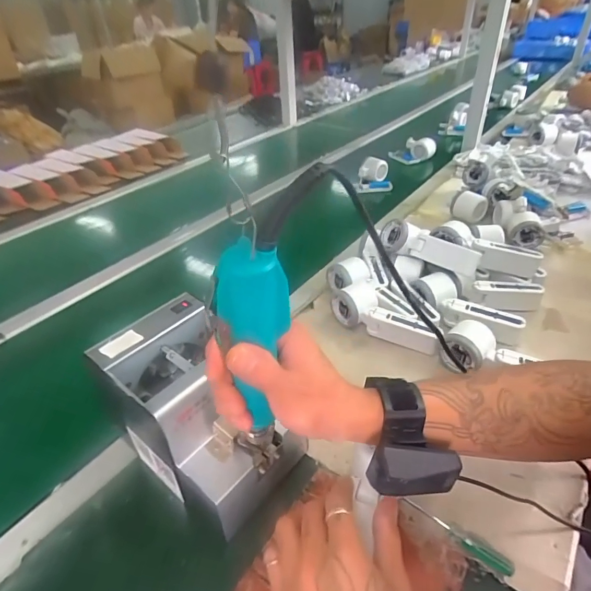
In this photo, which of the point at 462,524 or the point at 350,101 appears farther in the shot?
the point at 350,101

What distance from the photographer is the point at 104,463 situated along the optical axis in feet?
1.44

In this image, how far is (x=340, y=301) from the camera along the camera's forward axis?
598 millimetres

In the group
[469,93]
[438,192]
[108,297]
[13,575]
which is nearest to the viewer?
[13,575]

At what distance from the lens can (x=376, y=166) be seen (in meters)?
1.01

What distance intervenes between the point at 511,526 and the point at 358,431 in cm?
20.0

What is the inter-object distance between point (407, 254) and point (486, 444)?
14.76 inches

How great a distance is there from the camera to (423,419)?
32.3 centimetres

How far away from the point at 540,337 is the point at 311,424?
44.1 cm

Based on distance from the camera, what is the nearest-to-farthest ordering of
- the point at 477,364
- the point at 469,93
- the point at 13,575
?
the point at 13,575, the point at 477,364, the point at 469,93

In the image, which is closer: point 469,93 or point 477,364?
point 477,364

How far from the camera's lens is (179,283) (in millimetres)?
768

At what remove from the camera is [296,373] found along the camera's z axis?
28.5cm

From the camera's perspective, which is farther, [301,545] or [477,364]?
[477,364]

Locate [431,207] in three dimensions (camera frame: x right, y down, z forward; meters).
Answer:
(0.300, -0.195, 0.887)

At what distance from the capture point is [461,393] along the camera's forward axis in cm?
33.3

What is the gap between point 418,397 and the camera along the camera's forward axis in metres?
0.33

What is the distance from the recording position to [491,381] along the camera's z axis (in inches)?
13.61

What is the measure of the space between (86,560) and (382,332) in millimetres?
420

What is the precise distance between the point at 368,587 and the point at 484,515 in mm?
185

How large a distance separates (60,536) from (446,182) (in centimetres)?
97.8

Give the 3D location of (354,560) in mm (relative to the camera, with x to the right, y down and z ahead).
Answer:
(39, 174, 264)

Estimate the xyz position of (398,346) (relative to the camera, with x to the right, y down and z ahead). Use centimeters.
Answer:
(14.6, 7.2, 56.8)
